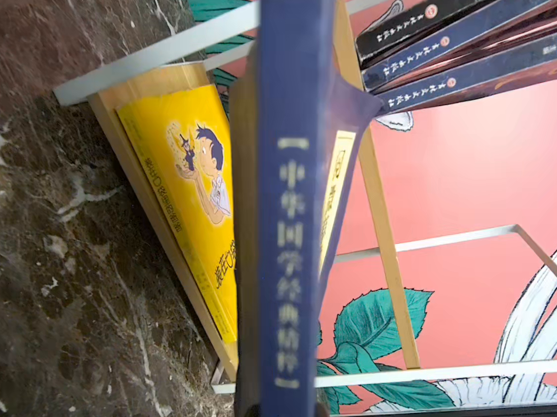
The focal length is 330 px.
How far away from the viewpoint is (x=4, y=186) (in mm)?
197

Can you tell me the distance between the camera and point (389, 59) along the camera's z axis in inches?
8.11

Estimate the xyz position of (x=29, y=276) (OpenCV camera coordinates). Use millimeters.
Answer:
(-149, 38, 198)

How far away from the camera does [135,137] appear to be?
25.0cm

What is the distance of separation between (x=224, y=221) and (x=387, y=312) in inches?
17.95

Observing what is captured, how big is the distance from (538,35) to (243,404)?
0.23 meters

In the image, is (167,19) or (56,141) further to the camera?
(167,19)

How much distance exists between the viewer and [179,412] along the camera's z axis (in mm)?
288

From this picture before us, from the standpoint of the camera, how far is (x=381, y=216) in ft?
0.77

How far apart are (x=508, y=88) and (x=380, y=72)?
0.09 metres

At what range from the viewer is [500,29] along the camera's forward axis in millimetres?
191

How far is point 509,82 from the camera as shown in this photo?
204 millimetres

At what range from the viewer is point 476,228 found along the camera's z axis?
1.859ft

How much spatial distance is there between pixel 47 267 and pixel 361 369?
66.9cm

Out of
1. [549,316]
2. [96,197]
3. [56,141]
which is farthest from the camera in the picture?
[549,316]

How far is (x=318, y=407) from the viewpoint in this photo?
0.269ft

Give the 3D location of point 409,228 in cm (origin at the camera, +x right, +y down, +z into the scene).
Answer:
(23.2, 3.5, 58.6)

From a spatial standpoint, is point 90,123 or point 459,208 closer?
point 90,123

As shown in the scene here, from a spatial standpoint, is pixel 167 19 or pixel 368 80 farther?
pixel 167 19

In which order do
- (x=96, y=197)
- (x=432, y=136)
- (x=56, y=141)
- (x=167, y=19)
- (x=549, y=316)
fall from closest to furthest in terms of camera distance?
(x=56, y=141), (x=96, y=197), (x=167, y=19), (x=432, y=136), (x=549, y=316)

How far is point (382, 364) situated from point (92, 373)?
0.63m

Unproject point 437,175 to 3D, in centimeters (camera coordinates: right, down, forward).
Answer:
(26.1, -4.8, 54.7)

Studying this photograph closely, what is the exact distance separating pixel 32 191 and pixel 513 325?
2.479 feet
